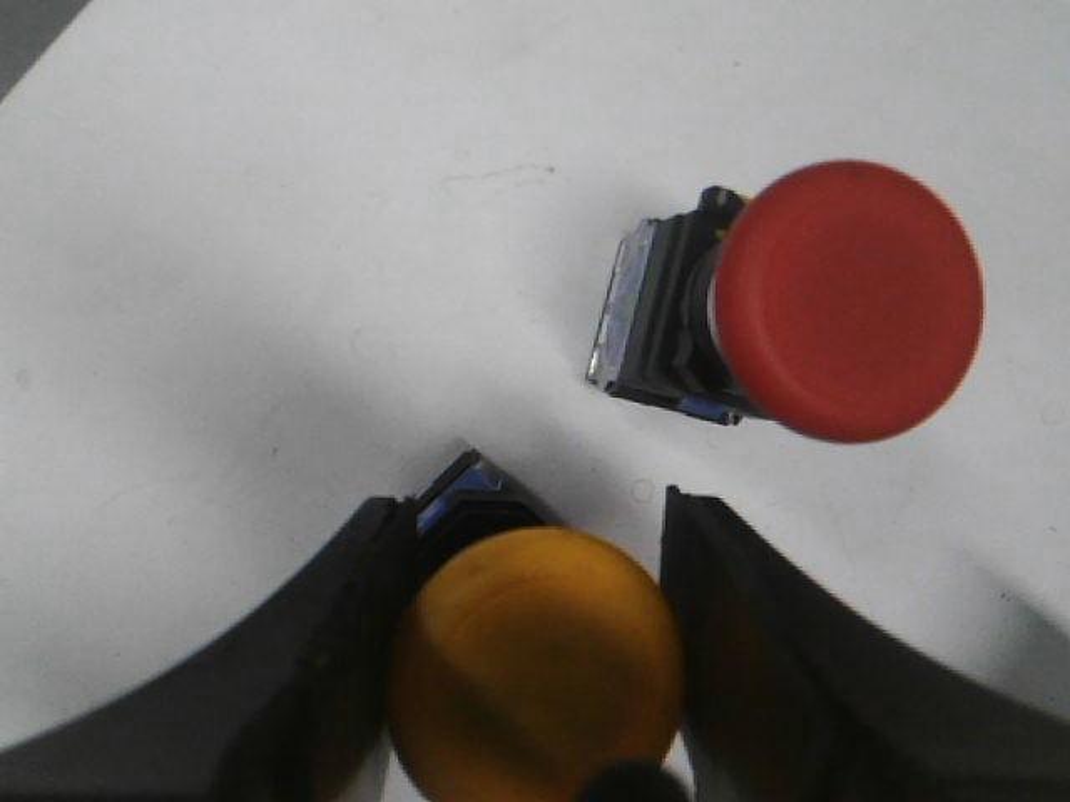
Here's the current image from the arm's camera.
the red button measured width: 4 cm
the red button depth from viewpoint: 11 cm
